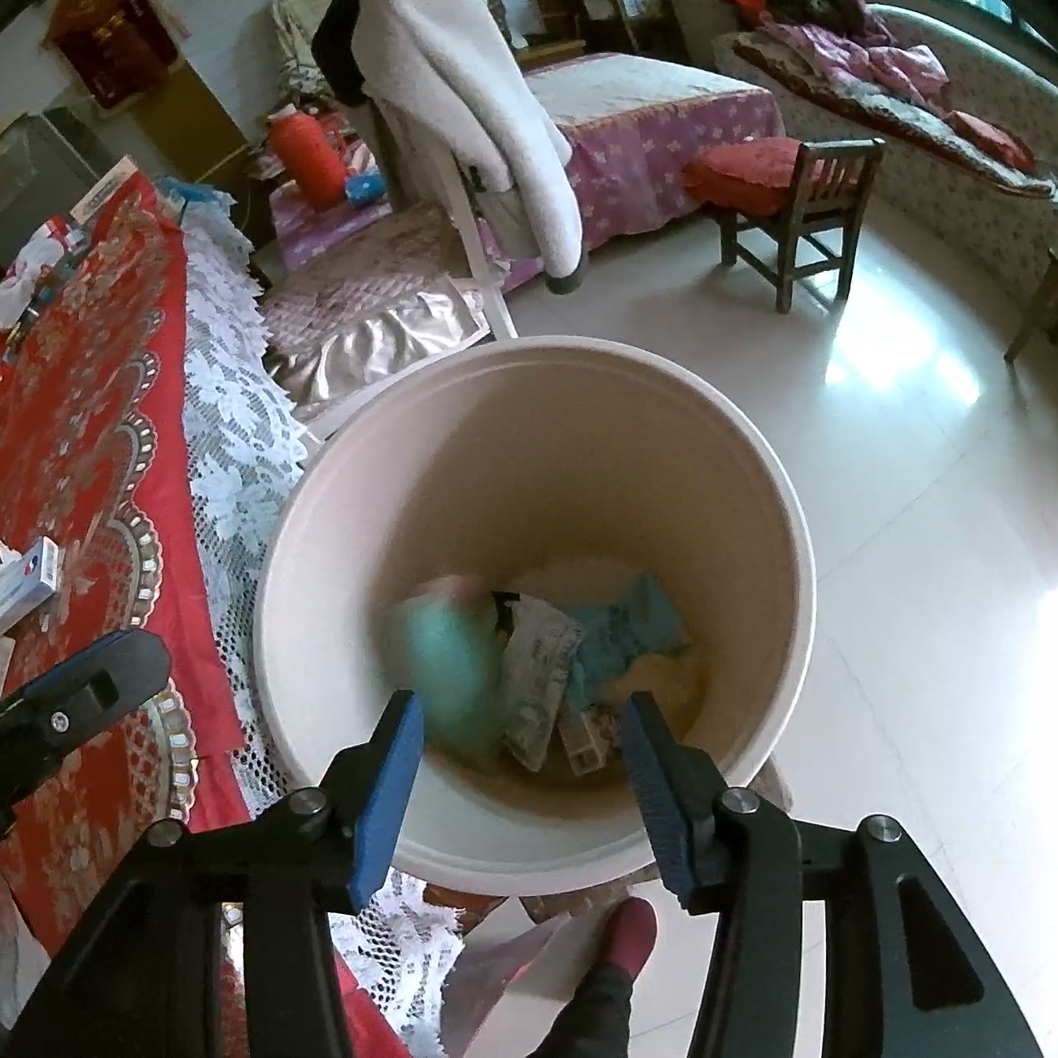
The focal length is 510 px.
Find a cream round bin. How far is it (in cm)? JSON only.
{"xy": [795, 522], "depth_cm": 18.1}
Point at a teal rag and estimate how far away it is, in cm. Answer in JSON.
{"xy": [624, 627], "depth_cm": 39.3}
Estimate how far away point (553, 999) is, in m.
0.676
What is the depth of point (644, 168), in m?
0.983
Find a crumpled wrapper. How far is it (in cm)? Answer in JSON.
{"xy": [539, 676], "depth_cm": 37.5}
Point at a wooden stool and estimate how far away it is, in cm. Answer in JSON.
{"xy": [795, 204], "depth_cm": 69.7}
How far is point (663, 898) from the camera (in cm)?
70.6
